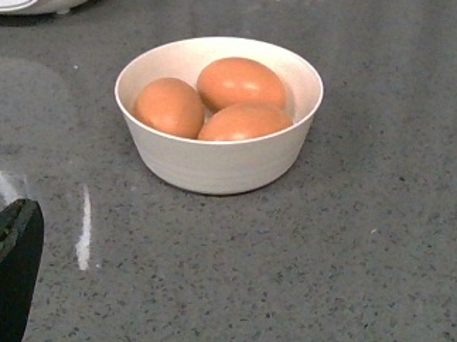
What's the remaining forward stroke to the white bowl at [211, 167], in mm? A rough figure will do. 158
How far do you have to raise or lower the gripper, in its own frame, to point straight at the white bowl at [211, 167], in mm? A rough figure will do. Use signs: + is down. 113
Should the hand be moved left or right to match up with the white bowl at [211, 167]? left
